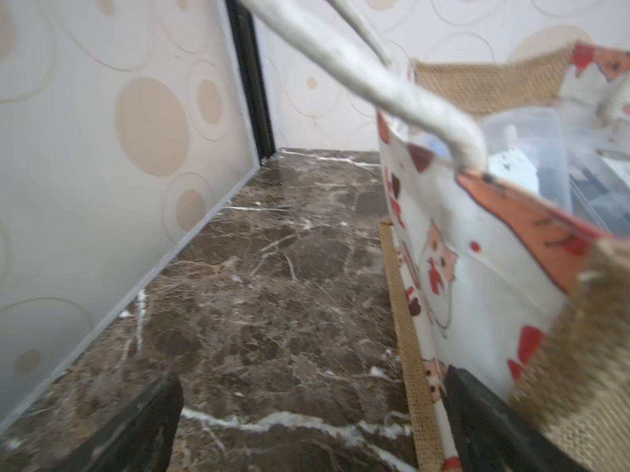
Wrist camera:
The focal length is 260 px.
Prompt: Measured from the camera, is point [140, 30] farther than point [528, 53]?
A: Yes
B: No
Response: B: No

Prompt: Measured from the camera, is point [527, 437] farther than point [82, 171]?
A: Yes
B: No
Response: B: No

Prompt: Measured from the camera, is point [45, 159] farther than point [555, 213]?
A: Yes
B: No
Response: A: Yes

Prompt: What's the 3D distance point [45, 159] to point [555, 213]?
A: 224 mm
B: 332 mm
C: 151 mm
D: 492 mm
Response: B: 332 mm

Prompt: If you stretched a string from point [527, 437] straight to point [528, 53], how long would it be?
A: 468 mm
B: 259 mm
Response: A: 468 mm

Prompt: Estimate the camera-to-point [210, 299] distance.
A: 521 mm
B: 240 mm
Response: B: 240 mm

